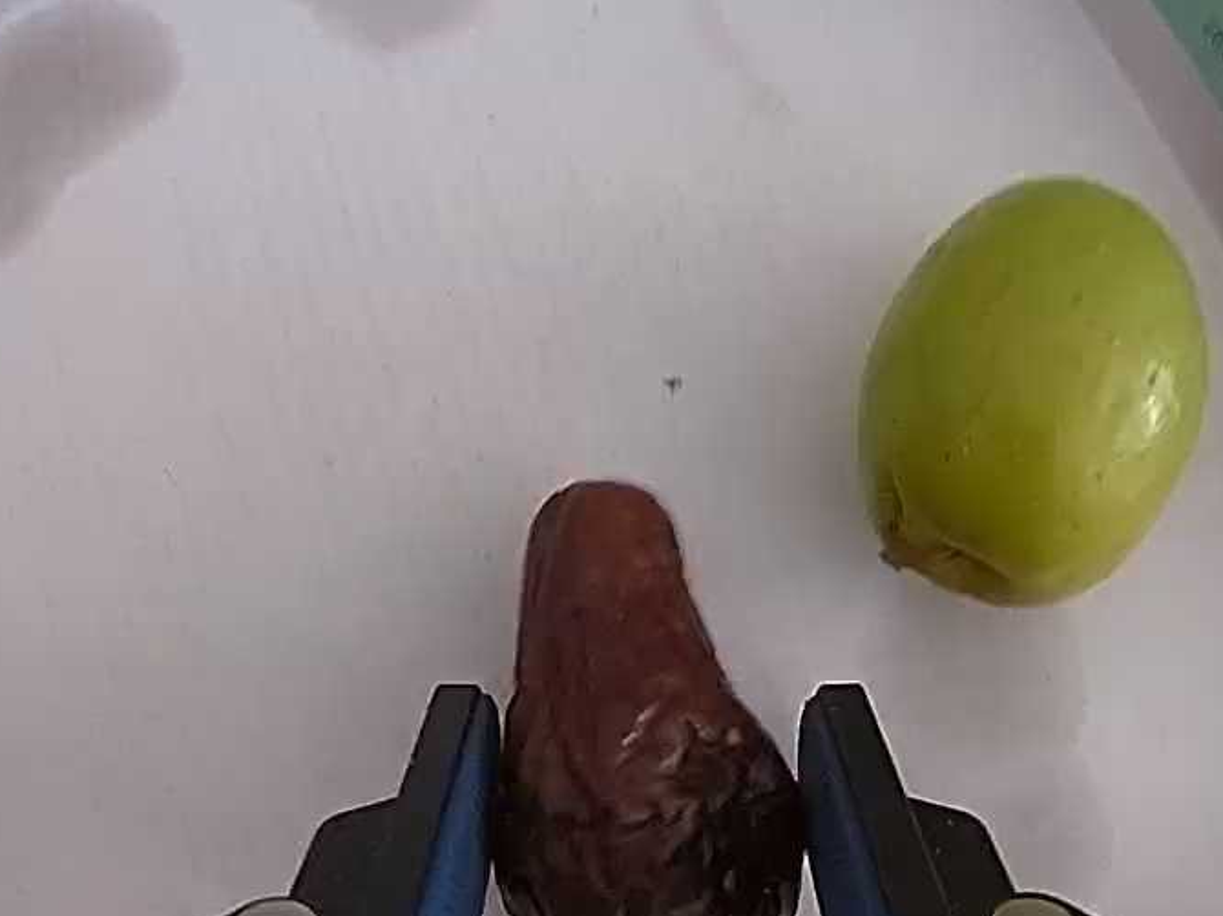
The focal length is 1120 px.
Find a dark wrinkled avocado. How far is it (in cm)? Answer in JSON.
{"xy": [639, 785], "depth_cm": 10.1}
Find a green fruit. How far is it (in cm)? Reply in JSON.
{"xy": [1030, 385], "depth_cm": 10.6}
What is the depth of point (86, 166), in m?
0.162
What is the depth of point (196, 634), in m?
0.139
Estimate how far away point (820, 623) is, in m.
0.135
